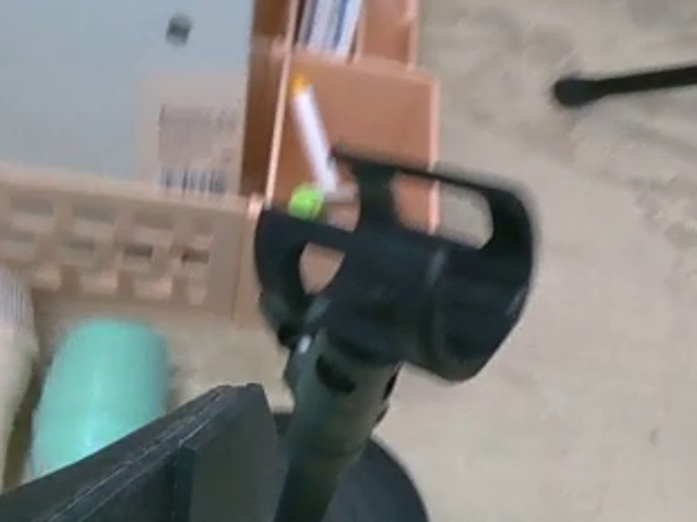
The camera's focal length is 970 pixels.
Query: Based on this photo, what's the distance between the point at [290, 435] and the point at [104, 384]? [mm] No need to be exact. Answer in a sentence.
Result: The straight-line distance between the point at [290, 435] and the point at [104, 384] is 110 mm.
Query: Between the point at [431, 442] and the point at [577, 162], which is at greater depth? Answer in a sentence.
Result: Of the point at [431, 442] and the point at [577, 162], the camera is farther from the point at [577, 162].
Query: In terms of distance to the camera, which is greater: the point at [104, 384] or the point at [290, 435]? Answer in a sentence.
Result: When the point at [104, 384] and the point at [290, 435] are compared by camera distance, the farther is the point at [104, 384].
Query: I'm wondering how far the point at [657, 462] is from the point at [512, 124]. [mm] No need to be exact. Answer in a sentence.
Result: The actual distance between the point at [512, 124] and the point at [657, 462] is close to 201 mm.
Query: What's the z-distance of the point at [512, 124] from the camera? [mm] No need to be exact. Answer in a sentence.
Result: The camera's distance to the point at [512, 124] comes out to 526 mm.
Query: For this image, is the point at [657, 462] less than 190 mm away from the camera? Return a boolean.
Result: False
